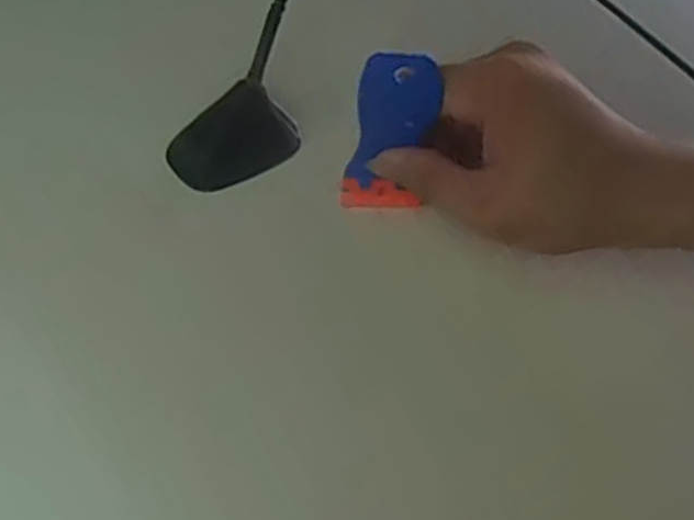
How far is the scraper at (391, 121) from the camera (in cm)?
37.3
